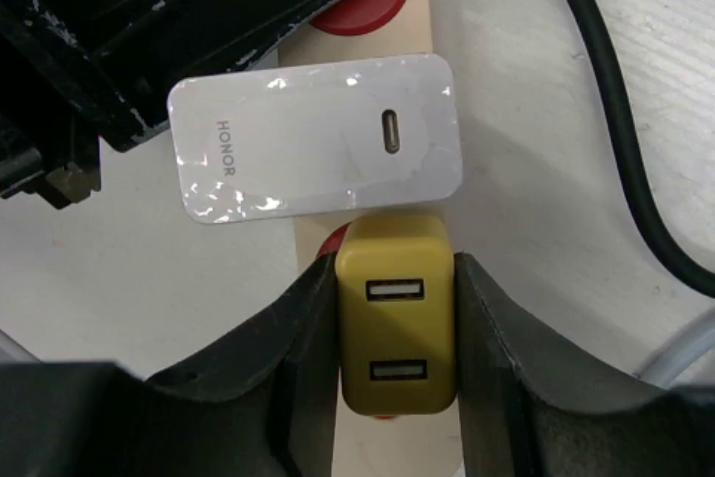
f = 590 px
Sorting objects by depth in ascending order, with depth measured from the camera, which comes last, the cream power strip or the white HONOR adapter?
the cream power strip
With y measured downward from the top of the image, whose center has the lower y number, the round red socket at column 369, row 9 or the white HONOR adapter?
the round red socket
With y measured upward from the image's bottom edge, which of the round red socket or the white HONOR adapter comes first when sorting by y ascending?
the white HONOR adapter
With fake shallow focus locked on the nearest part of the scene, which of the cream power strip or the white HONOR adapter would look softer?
the cream power strip
